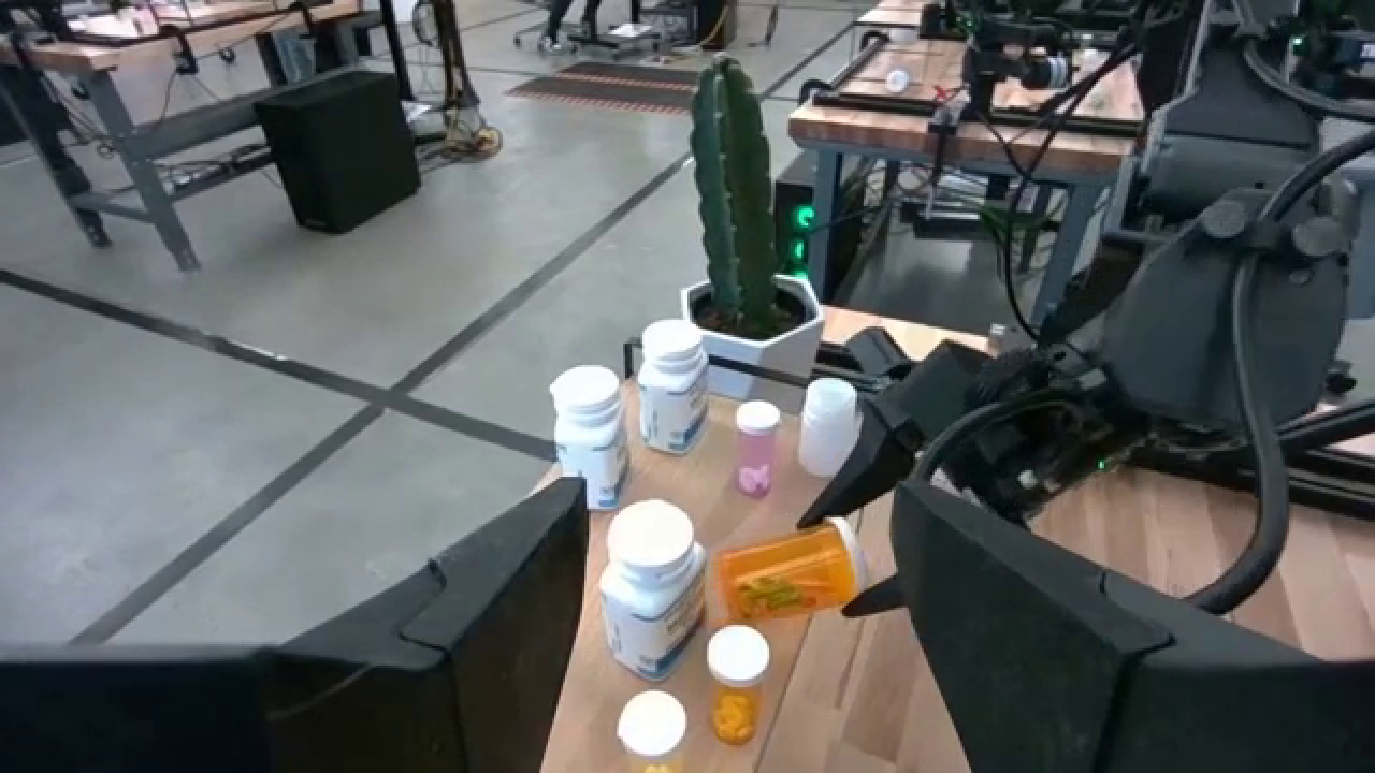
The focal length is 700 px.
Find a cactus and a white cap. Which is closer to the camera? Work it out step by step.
Cactus: at (733, 183), depth ≈ 58.8 cm
White cap: at (652, 728), depth ≈ 27.2 cm
Depths: 27.2 < 58.8
Answer: white cap
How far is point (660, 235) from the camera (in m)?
3.12
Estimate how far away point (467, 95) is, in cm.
437.6
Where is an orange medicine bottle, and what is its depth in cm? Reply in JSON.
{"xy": [823, 576], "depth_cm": 33.1}
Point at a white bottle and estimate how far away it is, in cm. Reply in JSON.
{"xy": [652, 587], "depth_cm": 30.8}
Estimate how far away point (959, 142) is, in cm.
158.7
